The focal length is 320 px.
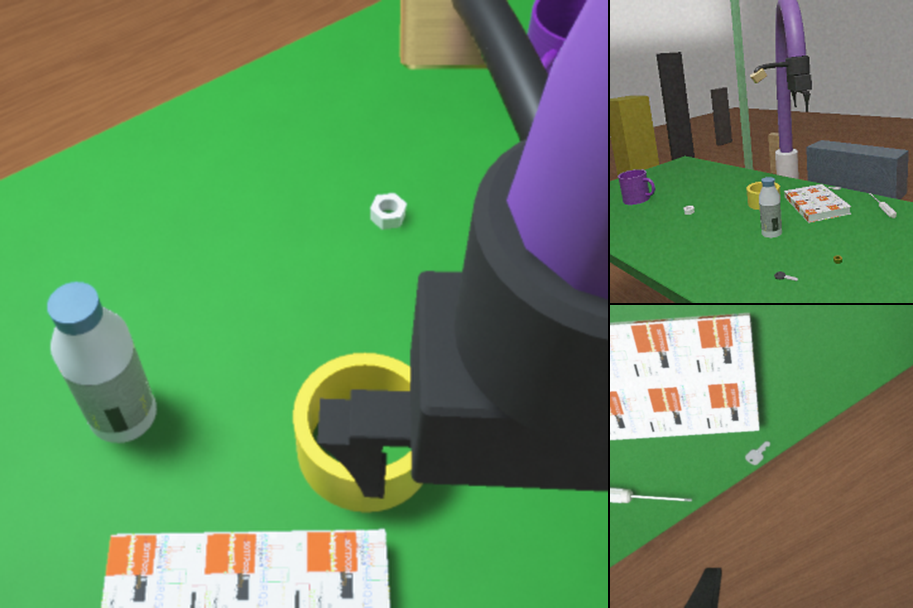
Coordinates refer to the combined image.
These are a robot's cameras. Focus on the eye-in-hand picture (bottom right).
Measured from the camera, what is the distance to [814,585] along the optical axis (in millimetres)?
1593

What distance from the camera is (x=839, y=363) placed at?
1.122 feet

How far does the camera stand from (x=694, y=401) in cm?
34.2

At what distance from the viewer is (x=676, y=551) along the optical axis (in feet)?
4.80

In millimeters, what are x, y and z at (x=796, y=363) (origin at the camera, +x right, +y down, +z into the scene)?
(37, -99, 342)

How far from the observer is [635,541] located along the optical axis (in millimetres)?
479

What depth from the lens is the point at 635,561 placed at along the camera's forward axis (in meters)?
1.50

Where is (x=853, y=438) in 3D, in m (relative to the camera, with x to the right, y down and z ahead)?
(0.333, -0.066, 1.163)

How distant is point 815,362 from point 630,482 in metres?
0.28

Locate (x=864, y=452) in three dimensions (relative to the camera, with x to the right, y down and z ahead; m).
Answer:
(0.386, -0.017, 1.193)

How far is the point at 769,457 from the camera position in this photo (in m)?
0.40

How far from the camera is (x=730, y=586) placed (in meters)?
1.59

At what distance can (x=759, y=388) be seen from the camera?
0.36 metres
